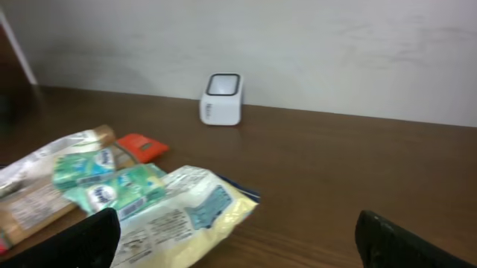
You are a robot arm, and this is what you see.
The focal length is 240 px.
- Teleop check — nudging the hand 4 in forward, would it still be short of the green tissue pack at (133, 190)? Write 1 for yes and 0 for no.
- 1
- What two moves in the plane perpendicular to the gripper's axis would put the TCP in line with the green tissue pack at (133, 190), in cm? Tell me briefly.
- You'd move 11.9 cm left and 10.3 cm down.
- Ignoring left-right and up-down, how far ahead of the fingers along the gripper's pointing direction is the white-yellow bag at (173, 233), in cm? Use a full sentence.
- The fingertips would draw level with the white-yellow bag at (173, 233) after a forward move of 11.7 cm.
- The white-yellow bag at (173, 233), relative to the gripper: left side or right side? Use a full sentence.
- Horizontally, the white-yellow bag at (173, 233) is offset from the gripper to the left.
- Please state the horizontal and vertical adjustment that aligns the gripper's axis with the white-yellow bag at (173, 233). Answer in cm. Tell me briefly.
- Move the gripper 6.8 cm left and 13.3 cm down.
